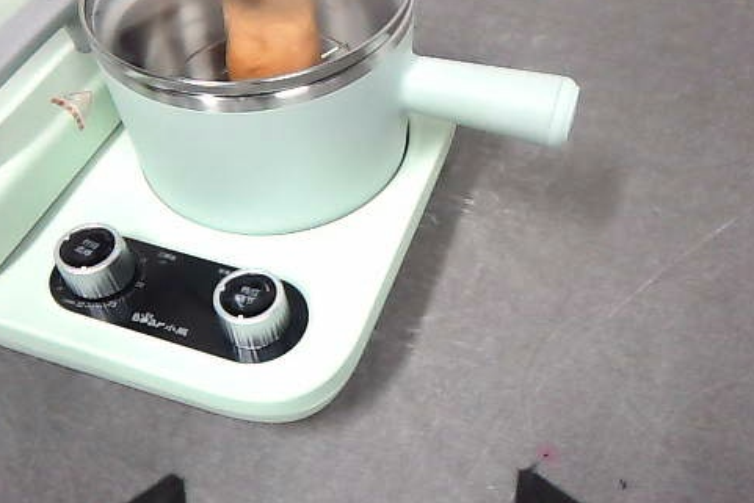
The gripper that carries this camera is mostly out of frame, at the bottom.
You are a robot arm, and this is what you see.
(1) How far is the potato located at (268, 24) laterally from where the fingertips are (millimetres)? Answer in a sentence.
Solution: The lateral move that lines the hand up with the potato located at (268, 24) is 38 millimetres left.
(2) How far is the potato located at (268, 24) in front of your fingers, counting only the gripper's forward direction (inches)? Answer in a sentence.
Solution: In the gripper's forward direction, the gap from the tips to the potato located at (268, 24) measures 10.3 inches.
